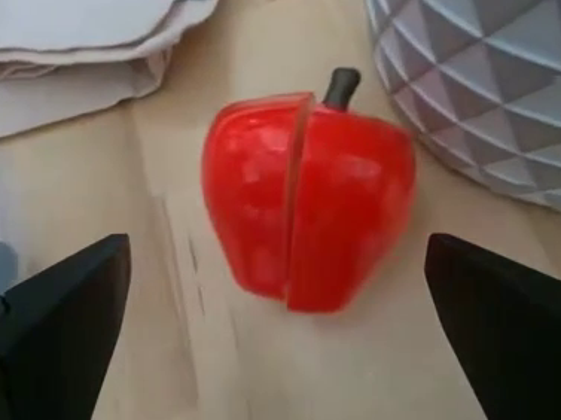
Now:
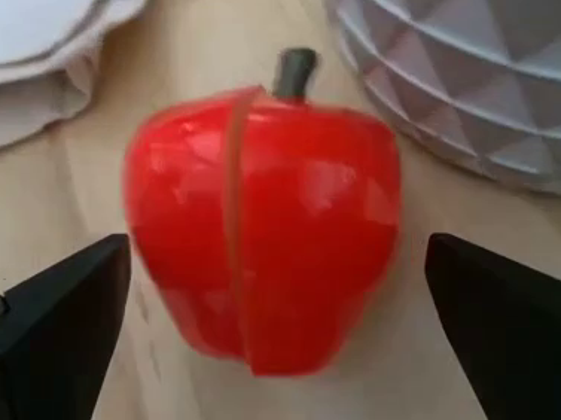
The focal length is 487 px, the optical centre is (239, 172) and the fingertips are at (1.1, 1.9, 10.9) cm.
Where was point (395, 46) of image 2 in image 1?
[421, 76]
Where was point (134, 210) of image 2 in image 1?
[210, 181]
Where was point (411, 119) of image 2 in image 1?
[427, 132]
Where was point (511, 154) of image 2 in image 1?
[501, 168]
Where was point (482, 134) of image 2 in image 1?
[481, 151]
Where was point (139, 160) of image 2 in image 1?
[216, 143]
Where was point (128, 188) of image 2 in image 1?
[207, 164]
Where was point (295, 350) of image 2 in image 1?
[320, 291]
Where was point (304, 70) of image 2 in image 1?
[349, 87]
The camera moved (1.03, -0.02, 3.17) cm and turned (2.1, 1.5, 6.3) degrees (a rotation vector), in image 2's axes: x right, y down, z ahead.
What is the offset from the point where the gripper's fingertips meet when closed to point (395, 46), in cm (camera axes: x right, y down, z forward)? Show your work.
Same point in image 1: (421, 76)
Lens distortion: small
Without the rotation = (421, 76) rotated by (-2.1, -1.5, -6.3) degrees = (395, 77)
Parallax in y = 77 - 46 = 31 px
Pixels from centre = 77 - 172 = -95 px
Depth = (focal length * move down - pixels from centre * move ahead) / parallax = (487 * (-0.02) - (-95) * 3.17) / 31 = (-9.74 - (-301.15)) / 31 = 291.41 / 31 = 9.4 cm
Right of the camera = (x - centre x) * depth / focal length = (395 - 239) * 9.4 / 487 = 3.0 cm
Down from the camera = (y - centre y) * depth / focal length = (46 - 172) * 9.4 / 487 = -2.4 cm
Offset = (right, down, depth) - fingertips = (3.0, -2.4, 9.4) - (1.1, 1.9, 10.9) = (1.9, -4.3, -1.5) cm
Between the fingers? no
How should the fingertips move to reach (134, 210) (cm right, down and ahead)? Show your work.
Same point in image 1: (210, 181)
Lens distortion: small
Without the rotation = (210, 181) rotated by (-2.1, -1.5, -6.3) degrees = (199, 203)
Parallax in x = 199 - 134 = 65 px
Pixels from centre = 199 - 239 = -40 px
Depth = (focal length * move right - pixels from centre * move ahead) / parallax = (487 * 1.03 - (-40) * 3.17) / 65 = (501.61 - (-126.8)) / 65 = 628.41 / 65 = 9.7 cm
Right of the camera = (x - centre x) * depth / focal length = (134 - 239) * 9.7 / 487 = -2.1 cm
Down from the camera = (y - centre y) * depth / focal length = (210 - 172) * 9.7 / 487 = 0.8 cm
Offset = (right, down, depth) - fingertips = (-2.1, 0.8, 9.7) - (1.1, 1.9, 10.9) = (-3.2, -1.1, -1.2) cm
Between the fingers? maybe
